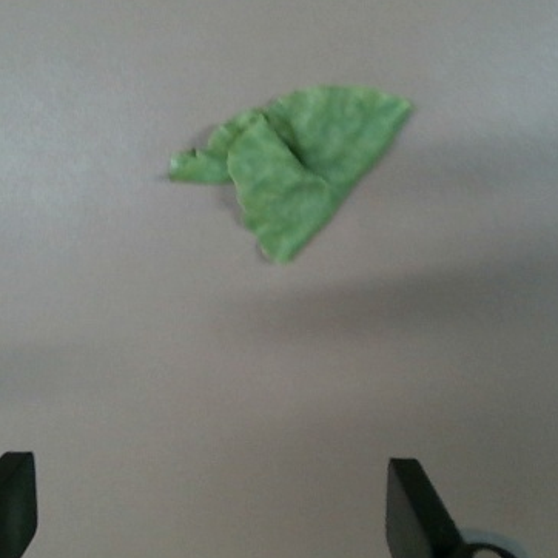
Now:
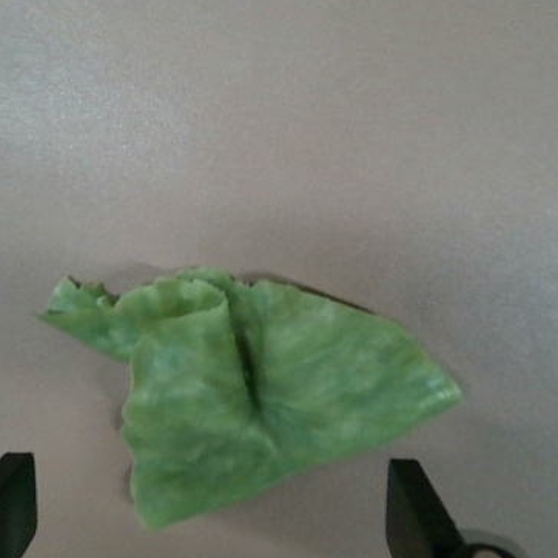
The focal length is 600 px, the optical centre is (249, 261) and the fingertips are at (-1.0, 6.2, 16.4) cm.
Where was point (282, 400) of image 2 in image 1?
[318, 156]
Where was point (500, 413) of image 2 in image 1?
[439, 107]
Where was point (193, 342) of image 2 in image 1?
[256, 144]
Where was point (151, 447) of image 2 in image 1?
[262, 222]
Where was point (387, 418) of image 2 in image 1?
[376, 135]
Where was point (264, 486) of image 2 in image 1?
[331, 207]
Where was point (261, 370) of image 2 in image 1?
[299, 146]
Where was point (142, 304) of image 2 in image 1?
[220, 137]
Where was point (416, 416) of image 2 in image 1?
[392, 126]
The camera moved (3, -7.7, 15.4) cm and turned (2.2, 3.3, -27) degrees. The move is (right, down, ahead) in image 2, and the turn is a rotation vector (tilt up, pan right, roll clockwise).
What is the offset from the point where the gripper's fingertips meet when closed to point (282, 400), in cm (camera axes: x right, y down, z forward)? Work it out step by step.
In image 1: (318, 156)
Lens distortion: small
With the camera's turn undone = (318, 156) rotated by (-2.2, -3.3, 27) degrees = (318, 214)
Disparity in y = 214 - 400 = -186 px
Pixels from centre = 214 - 261 = -47 px
Depth = (focal length · move down - pixels from centre · move ahead) / disparity = (600 · (-7.7) - (-47) · 15.4) / (-186) = (-4620 - (-723.8)) / (-186) = -3896.2 / (-186) = 20.9 cm
Right of the camera = (x - centre x) · depth / focal length = (282 - 249) · 20.9 / 600 = 1.1 cm
Down from the camera = (y - centre y) · depth / focal length = (400 - 261) · 20.9 / 600 = 4.8 cm
From the fingertips = (right, down, depth) - fingertips = (1.1, 4.8, 20.9) - (-1.0, 6.2, 16.4) = (2.1, -1.4, 4.5) cm
Between the fingers? no
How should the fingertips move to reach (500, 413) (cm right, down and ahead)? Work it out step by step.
In image 1: (439, 107)
Lens distortion: small
With the camera's turn undone = (439, 107) rotated by (-2.2, -3.3, 27) degrees = (444, 225)
Disparity in y = 225 - 413 = -188 px
Pixels from centre = 225 - 261 = -36 px
Depth = (focal length · move down - pixels from centre · move ahead) / disparity = (600 · (-7.7) - (-36) · 15.4) / (-188) = (-4620 - (-554.4)) / (-188) = -4065.6 / (-188) = 21.6 cm
Right of the camera = (x - centre x) · depth / focal length = (500 - 249) · 21.6 / 600 = 9.0 cm
Down from the camera = (y - centre y) · depth / focal length = (413 - 261) · 21.6 / 600 = 5.5 cm
From the fingertips = (right, down, depth) - fingertips = (9.0, 5.5, 21.6) - (-1.0, 6.2, 16.4) = (10.0, -0.7, 5.2) cm
Between the fingers? no
